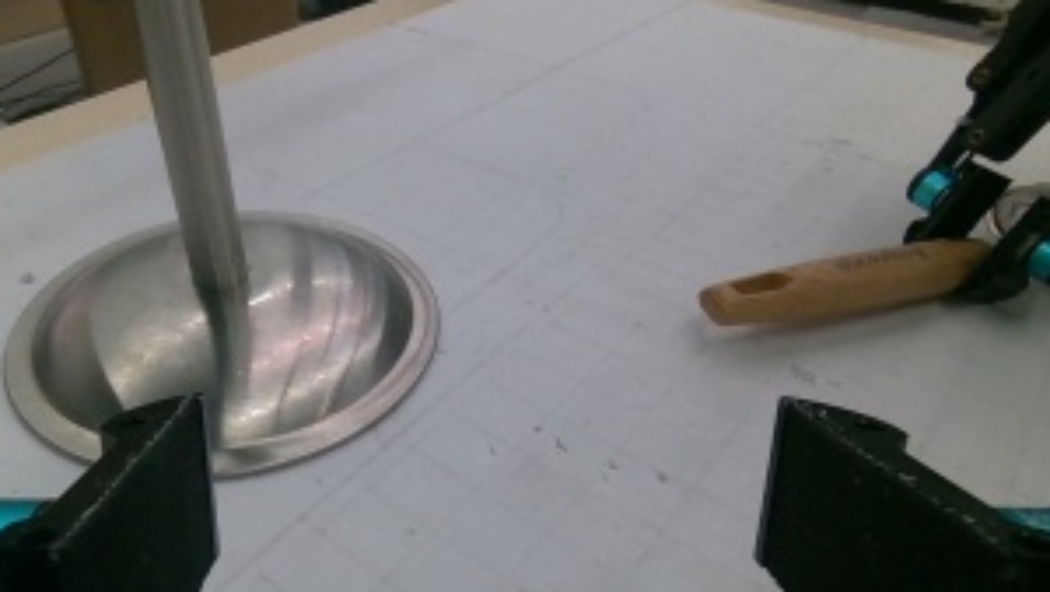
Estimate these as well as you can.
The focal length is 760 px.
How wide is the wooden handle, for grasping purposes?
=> Looks like 2.1 centimetres.
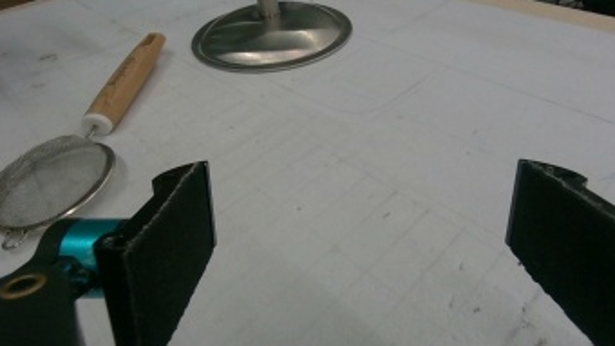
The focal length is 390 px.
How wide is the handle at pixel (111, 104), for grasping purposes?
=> Looks like 2.1 centimetres.
